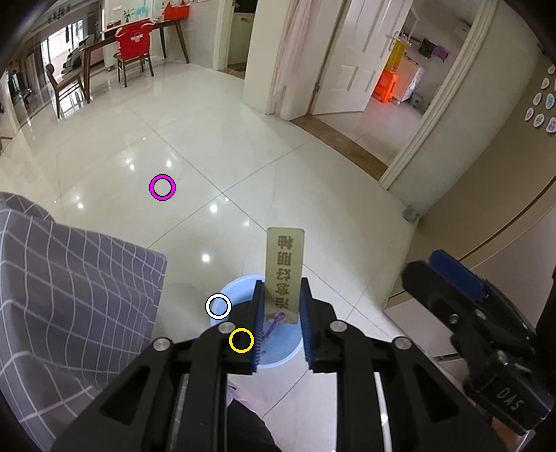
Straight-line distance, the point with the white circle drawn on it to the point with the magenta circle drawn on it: 736 millimetres.
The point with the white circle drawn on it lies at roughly 485 millimetres from the camera.
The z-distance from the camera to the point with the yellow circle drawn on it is 70 millimetres.
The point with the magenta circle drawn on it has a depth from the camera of 927 millimetres.
